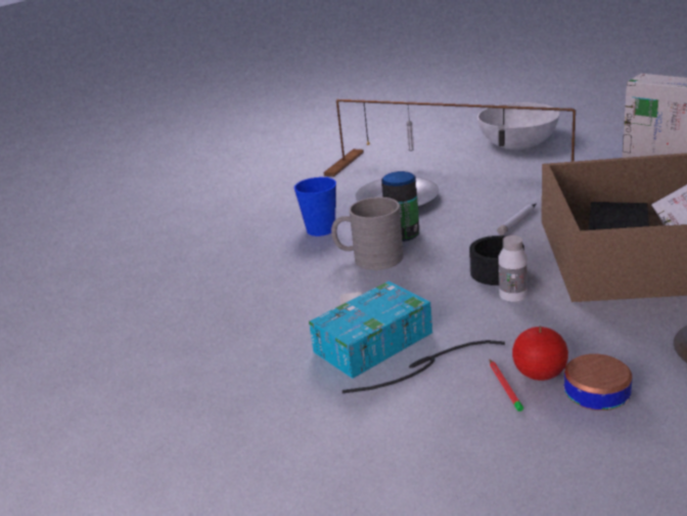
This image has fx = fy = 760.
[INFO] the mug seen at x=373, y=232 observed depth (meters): 1.34
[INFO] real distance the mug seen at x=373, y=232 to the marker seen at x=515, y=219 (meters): 0.31
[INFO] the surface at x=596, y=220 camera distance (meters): 1.34
